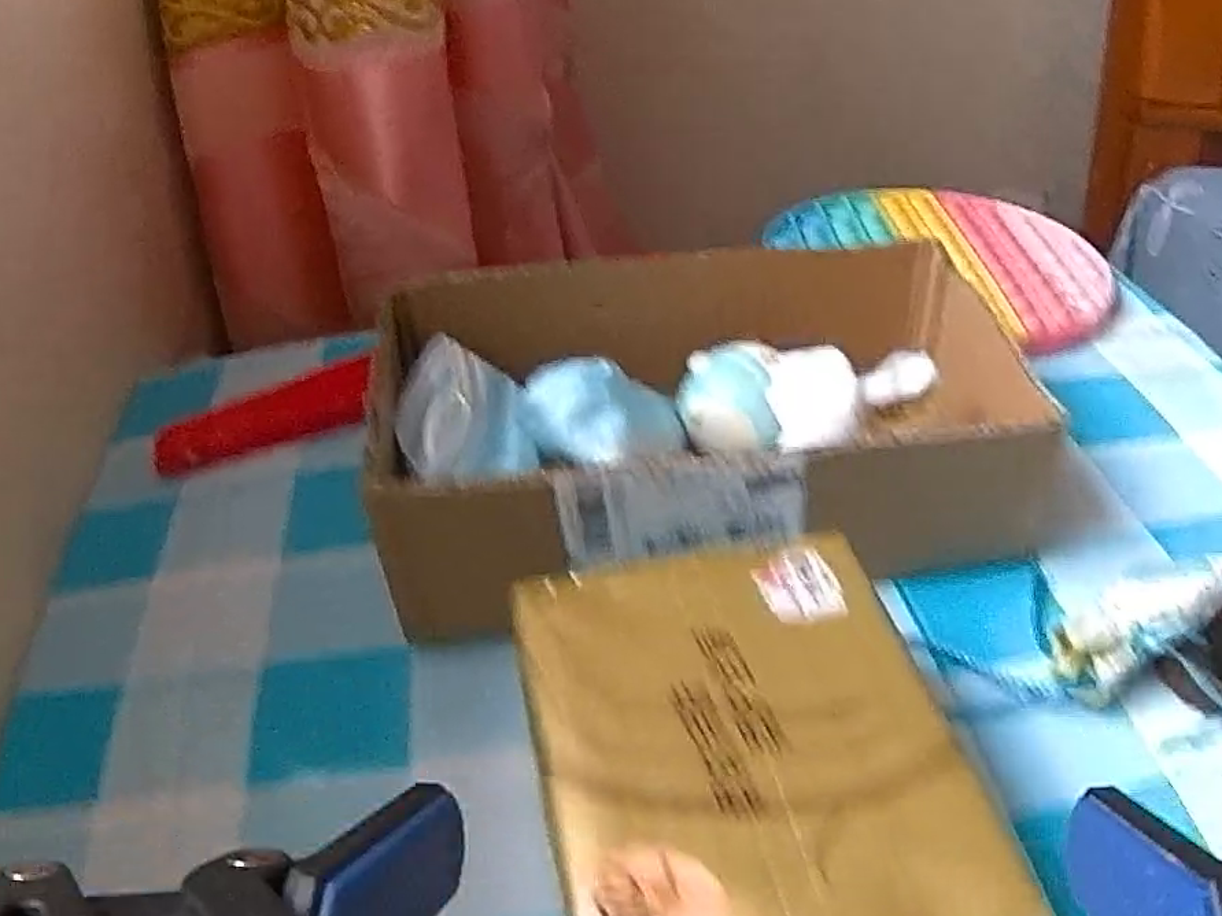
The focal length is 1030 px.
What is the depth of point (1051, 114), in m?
1.210
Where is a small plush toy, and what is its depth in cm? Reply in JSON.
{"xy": [744, 399], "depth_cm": 37.0}
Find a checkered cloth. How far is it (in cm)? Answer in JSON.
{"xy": [225, 684], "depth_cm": 31.3}
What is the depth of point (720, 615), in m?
0.256
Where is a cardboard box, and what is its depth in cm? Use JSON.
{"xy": [789, 864], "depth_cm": 20.0}
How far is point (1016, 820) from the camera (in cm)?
28.0
